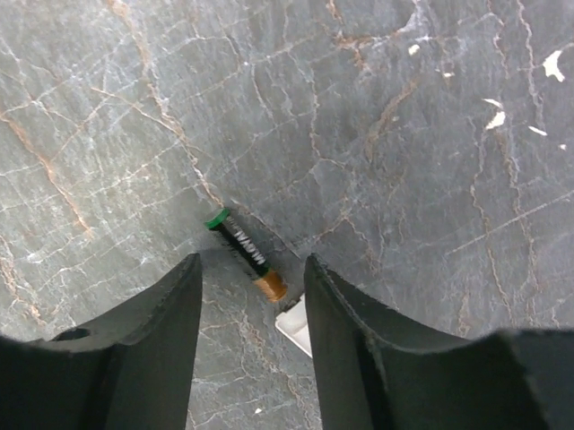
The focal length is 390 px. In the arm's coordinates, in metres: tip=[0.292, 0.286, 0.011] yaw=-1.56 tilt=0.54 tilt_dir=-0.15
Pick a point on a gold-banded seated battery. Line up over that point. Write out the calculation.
Gold-banded seated battery: pixel (221, 223)
Spot straight below the gripper: (252, 255)
Gap right in the image ≈ -0.011 m
Gap up in the image ≈ 0.014 m
Image right, in the arm's axes = (cos(yaw), sin(yaw)) = (cos(-1.56), sin(-1.56)) = (0.011, -1.000)
Image up, in the arm's axes = (-sin(yaw), cos(yaw)) = (1.000, 0.011)
Move = gap right · image right + gap up · image up = -0.011 · (0.011, -1.000) + 0.014 · (1.000, 0.011) = (0.014, 0.011) m
Goal = tip + move = (0.292, 0.286) + (0.014, 0.011) = (0.306, 0.297) m
Distance to move = √(0.014² + 0.011²) = 0.018 m
Lined up to begin with (within 0.02 m)? 0.018 < 0.02, so yes
